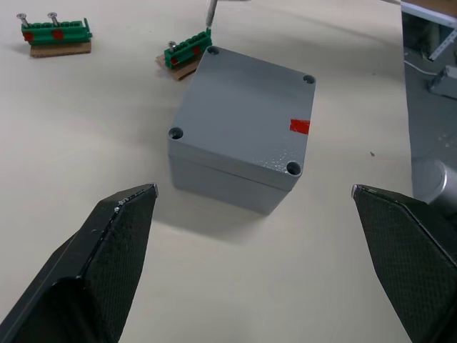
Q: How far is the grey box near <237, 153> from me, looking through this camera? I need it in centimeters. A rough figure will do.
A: About 14 cm.
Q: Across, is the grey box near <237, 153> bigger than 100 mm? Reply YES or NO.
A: NO.
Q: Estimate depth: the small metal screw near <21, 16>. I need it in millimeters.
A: About 214 mm.
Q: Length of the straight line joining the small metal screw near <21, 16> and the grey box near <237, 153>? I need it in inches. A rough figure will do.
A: approx 8 in
